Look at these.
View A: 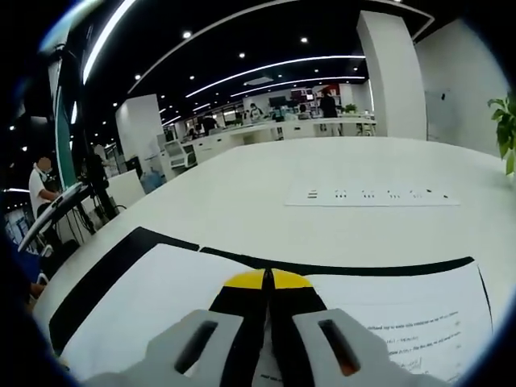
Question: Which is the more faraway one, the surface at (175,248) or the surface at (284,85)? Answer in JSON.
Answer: {"answer": "surface at (284,85)"}

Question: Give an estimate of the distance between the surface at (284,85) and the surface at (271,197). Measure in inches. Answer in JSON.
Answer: {"answer_in": 246.2}

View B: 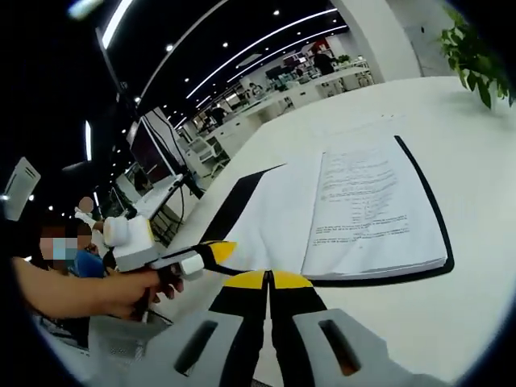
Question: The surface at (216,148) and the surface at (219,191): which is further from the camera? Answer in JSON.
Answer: {"answer": "surface at (216,148)"}

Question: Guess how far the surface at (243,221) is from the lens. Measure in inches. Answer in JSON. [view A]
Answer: {"answer_in": 8.4}

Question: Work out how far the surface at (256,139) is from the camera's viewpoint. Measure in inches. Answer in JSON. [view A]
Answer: {"answer_in": 120.3}

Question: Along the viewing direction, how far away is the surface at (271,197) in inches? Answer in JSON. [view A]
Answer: {"answer_in": 10.3}

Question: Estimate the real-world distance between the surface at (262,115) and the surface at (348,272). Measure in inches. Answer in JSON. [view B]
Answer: {"answer_in": 125.8}

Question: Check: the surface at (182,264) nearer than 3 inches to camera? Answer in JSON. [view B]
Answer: {"answer": false}

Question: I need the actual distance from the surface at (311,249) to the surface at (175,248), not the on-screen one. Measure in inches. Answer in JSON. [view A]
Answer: {"answer_in": 6.1}

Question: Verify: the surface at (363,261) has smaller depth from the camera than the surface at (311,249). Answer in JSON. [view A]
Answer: {"answer": true}

